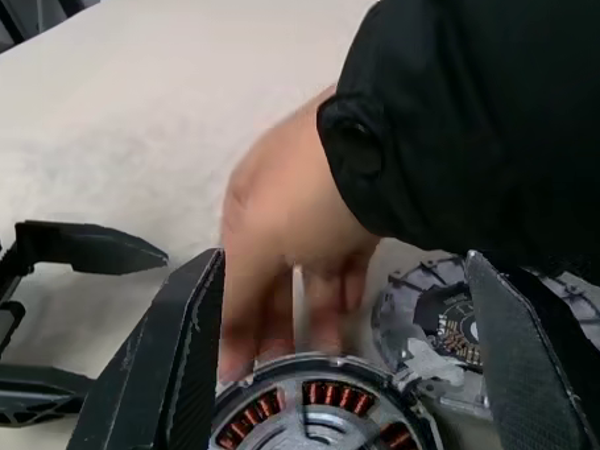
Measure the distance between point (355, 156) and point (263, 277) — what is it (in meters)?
0.072

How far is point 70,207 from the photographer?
32.0 cm

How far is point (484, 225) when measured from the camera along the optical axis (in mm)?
112

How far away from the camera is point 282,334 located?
197 mm

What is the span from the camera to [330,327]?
19.5 cm

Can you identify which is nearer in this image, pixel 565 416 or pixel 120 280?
pixel 565 416

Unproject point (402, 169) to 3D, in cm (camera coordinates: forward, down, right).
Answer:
(11.6, -1.3, 2.3)

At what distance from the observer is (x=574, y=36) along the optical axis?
0.261ft

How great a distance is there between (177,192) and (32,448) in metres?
0.155

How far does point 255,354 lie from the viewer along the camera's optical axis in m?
0.189

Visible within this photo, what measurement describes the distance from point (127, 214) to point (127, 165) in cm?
5.5

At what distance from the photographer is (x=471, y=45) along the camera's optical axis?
9.2 centimetres

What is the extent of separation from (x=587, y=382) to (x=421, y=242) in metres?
0.066

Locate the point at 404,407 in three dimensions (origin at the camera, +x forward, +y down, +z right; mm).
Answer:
(168, 57, 33)

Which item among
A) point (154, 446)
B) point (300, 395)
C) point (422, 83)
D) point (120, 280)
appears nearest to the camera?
point (154, 446)

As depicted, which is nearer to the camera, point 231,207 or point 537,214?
point 537,214

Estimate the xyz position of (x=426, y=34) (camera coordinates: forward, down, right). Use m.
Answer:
(0.097, -0.036, 0.024)

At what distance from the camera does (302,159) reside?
15.3 centimetres

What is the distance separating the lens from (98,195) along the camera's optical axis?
12.72 inches

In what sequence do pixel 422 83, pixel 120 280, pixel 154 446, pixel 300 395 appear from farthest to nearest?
pixel 120 280 → pixel 300 395 → pixel 422 83 → pixel 154 446

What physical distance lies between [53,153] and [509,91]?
367mm

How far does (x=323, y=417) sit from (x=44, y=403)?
0.092m

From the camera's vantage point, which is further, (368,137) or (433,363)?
(433,363)
